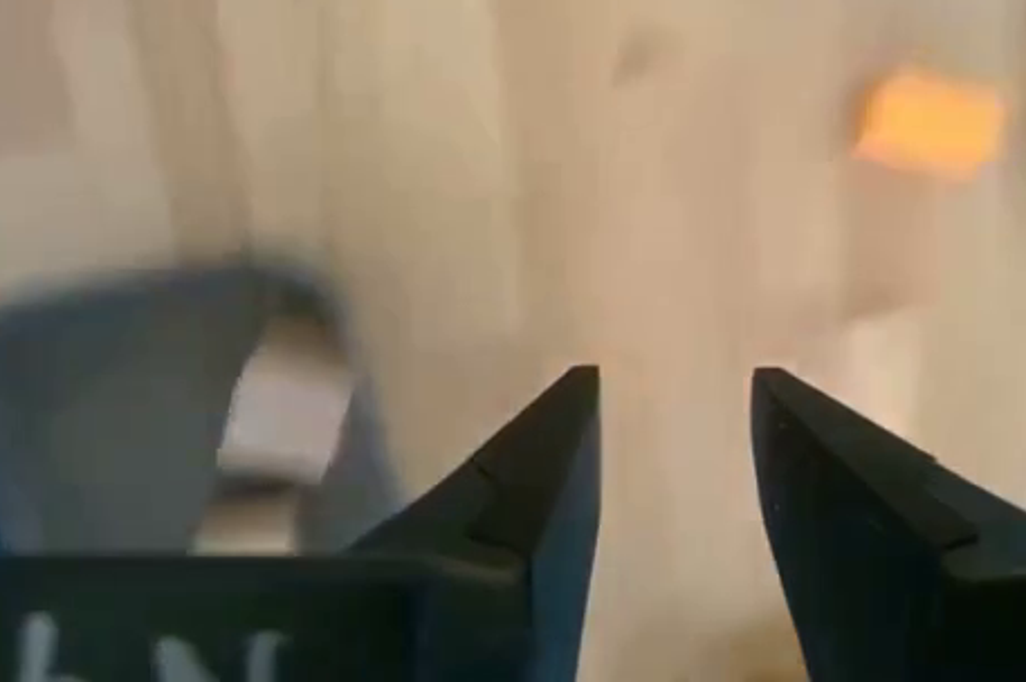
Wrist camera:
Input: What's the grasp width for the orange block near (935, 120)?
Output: roughly 4.3 centimeters
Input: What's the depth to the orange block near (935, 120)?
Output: roughly 32.3 centimeters
